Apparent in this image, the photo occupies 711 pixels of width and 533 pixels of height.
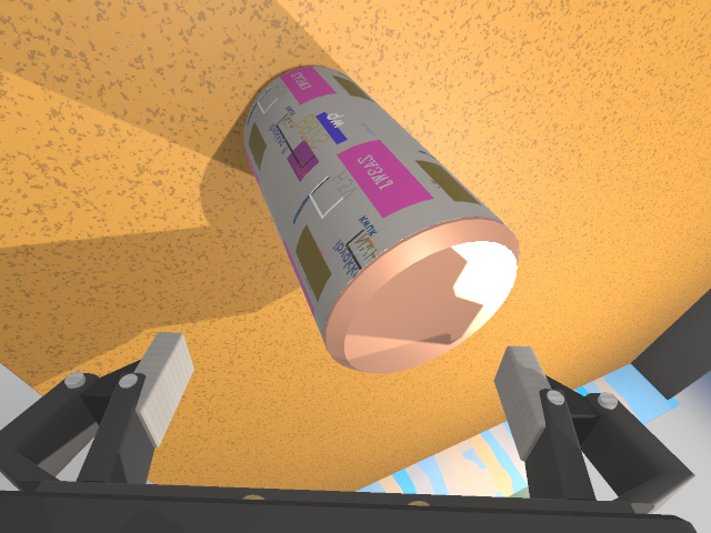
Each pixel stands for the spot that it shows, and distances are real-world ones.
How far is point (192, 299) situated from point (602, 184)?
344 mm

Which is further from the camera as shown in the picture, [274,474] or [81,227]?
[274,474]

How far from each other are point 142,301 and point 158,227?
0.055 m

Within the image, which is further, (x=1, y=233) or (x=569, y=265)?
(x=569, y=265)

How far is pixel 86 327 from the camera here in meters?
0.219

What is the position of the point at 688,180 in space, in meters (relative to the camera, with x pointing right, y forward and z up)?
(0.342, 0.391, 0.089)

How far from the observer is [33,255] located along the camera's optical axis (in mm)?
179

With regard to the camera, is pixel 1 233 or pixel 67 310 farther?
pixel 67 310

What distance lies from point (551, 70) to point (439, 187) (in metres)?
0.178

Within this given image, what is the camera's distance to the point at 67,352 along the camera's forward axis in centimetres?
22.7

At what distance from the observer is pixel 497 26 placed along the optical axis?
19.2 cm

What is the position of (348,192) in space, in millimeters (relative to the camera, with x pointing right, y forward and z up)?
(-2, 108, 21)

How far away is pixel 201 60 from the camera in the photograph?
0.152m

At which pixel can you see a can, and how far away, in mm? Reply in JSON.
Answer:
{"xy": [373, 224], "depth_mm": 98}

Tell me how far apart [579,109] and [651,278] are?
0.435m

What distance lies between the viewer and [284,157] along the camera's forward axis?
0.442 feet

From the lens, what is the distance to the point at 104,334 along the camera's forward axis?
229mm

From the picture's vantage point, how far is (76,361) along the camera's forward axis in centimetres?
23.4
